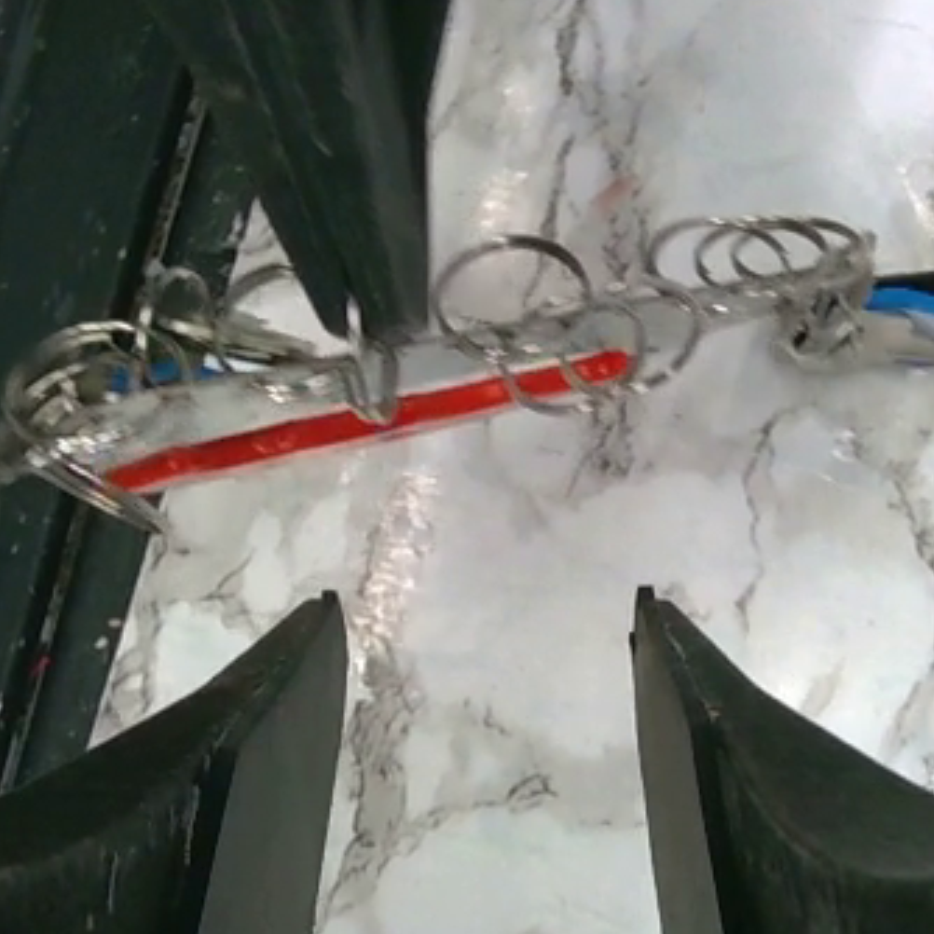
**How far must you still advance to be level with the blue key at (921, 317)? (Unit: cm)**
about 11.3 centimeters

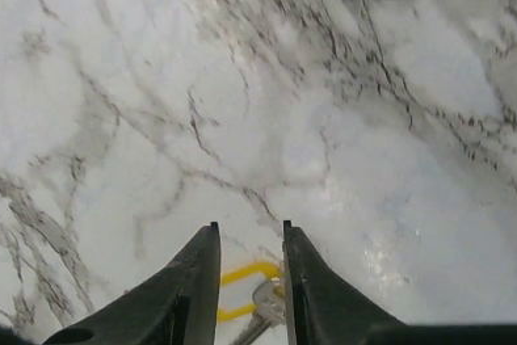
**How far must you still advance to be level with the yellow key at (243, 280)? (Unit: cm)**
about 3.5 centimeters

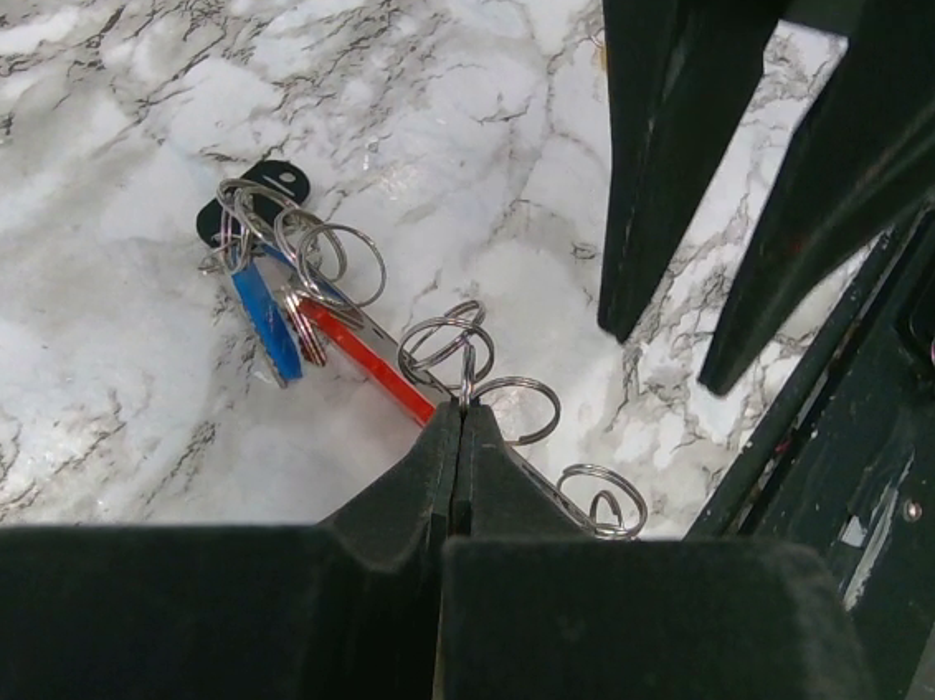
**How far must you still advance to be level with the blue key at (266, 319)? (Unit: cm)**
about 5.9 centimeters

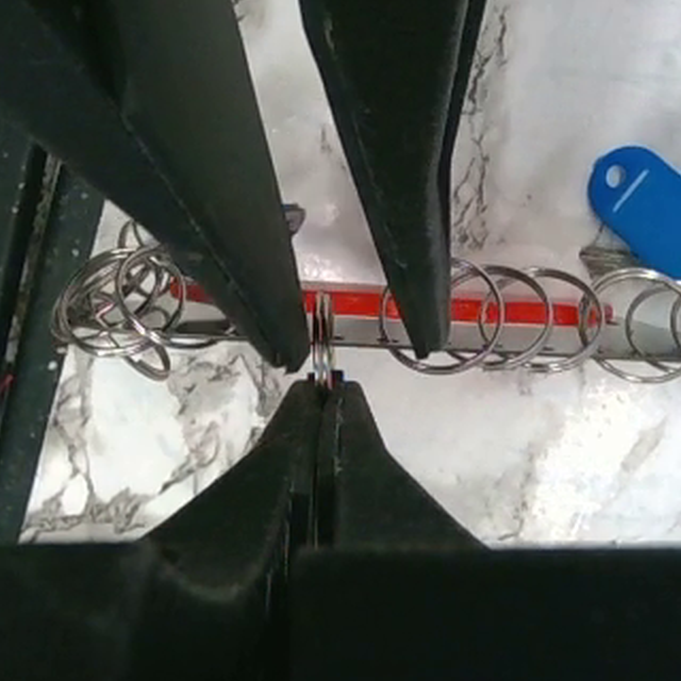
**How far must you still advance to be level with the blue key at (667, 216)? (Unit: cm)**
about 6.4 centimeters

